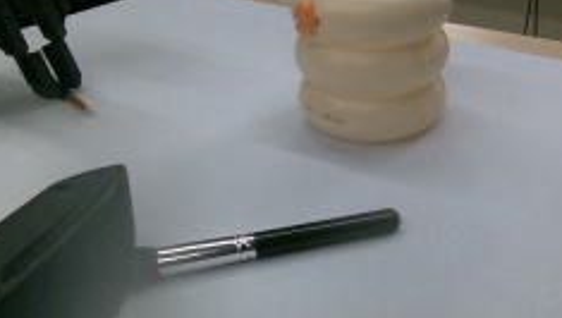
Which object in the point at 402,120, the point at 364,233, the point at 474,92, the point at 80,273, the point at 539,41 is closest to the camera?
the point at 80,273

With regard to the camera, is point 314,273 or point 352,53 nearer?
point 314,273

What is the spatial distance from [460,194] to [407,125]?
0.063 meters

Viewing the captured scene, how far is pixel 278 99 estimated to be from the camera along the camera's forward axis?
412 millimetres

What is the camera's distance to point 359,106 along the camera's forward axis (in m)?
0.323

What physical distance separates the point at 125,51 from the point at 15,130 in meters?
0.159

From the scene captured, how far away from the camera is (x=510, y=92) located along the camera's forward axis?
38.3cm

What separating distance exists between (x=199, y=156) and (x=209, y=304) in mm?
130

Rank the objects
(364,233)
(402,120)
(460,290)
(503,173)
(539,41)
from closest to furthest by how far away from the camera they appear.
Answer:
(460,290)
(364,233)
(503,173)
(402,120)
(539,41)

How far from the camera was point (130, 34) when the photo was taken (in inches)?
22.80

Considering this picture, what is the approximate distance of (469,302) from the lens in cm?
22.0

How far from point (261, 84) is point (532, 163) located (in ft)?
0.738

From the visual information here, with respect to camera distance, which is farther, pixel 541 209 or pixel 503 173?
pixel 503 173

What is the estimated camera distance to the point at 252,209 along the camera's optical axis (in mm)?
294

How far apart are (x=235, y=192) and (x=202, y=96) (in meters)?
0.142

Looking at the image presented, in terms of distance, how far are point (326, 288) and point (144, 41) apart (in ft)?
1.309

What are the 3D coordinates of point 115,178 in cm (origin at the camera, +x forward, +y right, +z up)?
(8.5, -2.6, -0.3)

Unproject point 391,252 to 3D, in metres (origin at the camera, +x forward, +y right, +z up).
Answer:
(0.253, 0.055, -0.046)

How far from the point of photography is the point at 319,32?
0.306 m

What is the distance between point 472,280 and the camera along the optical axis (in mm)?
230

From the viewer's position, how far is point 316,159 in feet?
1.089

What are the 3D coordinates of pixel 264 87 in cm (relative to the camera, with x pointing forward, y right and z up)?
(43.2, -1.3, 5.9)
